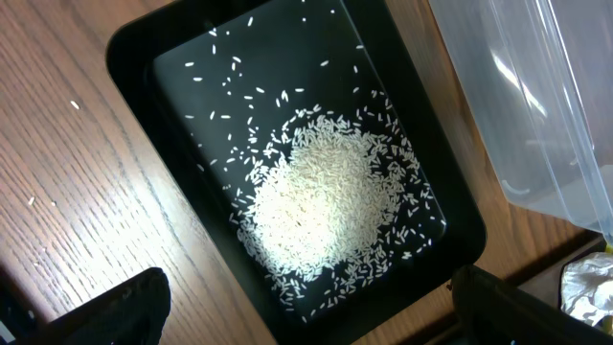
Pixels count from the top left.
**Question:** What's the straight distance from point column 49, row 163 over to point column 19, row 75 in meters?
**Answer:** 0.063

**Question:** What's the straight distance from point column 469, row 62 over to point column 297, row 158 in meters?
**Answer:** 0.161

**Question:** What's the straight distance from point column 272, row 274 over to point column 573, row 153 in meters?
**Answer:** 0.234

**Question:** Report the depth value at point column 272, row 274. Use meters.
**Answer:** 0.258

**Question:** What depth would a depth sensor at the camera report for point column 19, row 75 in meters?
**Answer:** 0.215

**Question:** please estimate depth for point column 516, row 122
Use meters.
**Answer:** 0.237

